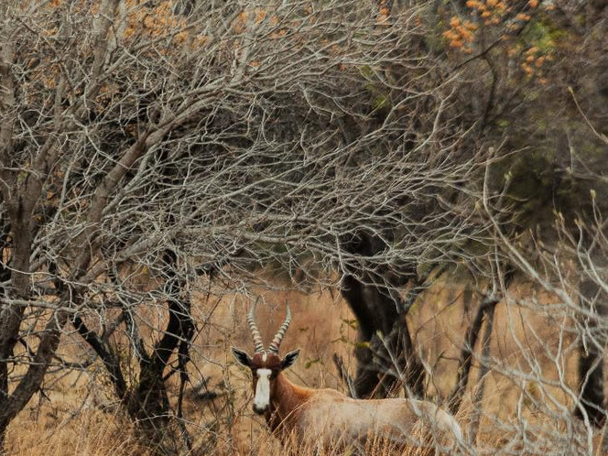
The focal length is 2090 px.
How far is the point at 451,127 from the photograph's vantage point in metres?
18.2

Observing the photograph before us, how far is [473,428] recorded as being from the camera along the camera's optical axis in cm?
1658

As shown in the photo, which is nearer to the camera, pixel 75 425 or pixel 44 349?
pixel 44 349

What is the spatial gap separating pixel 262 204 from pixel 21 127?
309 centimetres

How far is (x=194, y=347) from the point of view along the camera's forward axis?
50.3 feet

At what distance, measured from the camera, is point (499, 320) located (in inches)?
1374

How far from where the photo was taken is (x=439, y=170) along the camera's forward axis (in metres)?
16.2

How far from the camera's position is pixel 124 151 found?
15088 mm

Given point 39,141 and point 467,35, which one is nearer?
point 39,141

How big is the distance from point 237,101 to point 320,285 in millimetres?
2216

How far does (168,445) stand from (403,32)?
3640 millimetres

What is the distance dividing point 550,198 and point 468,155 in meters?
4.45

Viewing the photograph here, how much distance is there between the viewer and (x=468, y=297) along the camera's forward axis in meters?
27.4

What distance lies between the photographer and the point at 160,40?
13377 mm

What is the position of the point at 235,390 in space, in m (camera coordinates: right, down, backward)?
(-0.65, 1.54, -19.78)

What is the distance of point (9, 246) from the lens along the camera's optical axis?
1417cm

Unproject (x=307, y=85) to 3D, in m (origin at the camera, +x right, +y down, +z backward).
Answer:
(0.02, -1.13, -16.70)

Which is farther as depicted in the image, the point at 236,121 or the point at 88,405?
the point at 88,405

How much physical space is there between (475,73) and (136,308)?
499 cm

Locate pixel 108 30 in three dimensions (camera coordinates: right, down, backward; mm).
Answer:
(-1197, -1208, -12790)

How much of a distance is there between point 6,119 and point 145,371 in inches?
171
